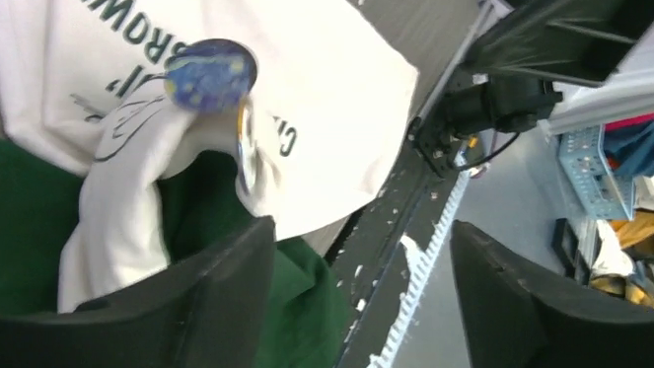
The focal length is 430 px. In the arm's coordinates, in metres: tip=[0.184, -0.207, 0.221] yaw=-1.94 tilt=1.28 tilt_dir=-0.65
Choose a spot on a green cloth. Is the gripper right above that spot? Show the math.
Green cloth: at (15, 194)
Going straight down, the gripper lands at: (154, 261)
Offset right in the image ≈ -0.083 m
Offset up in the image ≈ 0.030 m
Image right, in the arm's axes = (cos(yaw), sin(yaw)) = (cos(-1.94), sin(-1.94)) = (-0.361, -0.933)
Image up, in the arm's axes = (-sin(yaw), cos(yaw)) = (0.933, -0.361)
Move = offset right * image right + offset up * image up = -0.083 * (-0.361, -0.933) + 0.030 * (0.933, -0.361) = (0.058, 0.067) m
Target = tip + move = (0.184, -0.207) + (0.058, 0.067) = (0.242, -0.140) m
Distance to move = sqrt(0.058^2 + 0.067^2) = 0.089 m
Lined up (within 0.02 m)? 0.089 >= 0.02, so no
